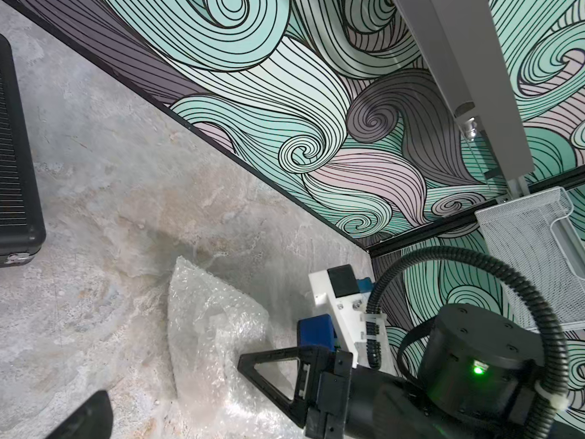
Operator: the depth at point (144, 169)?
a. 39.7cm
b. 78.3cm
Robot: a. 39.7cm
Operator: the depth at point (128, 279)?
a. 20.6cm
b. 31.5cm
Robot: b. 31.5cm
Operator: the depth at point (225, 243)?
a. 47.0cm
b. 33.3cm
c. 16.7cm
d. 23.6cm
Robot: a. 47.0cm
Operator: the depth at point (281, 289)?
a. 9.1cm
b. 16.5cm
c. 53.9cm
d. 29.8cm
Robot: c. 53.9cm
Operator: the depth at point (125, 389)?
a. 13.6cm
b. 26.8cm
Robot: b. 26.8cm
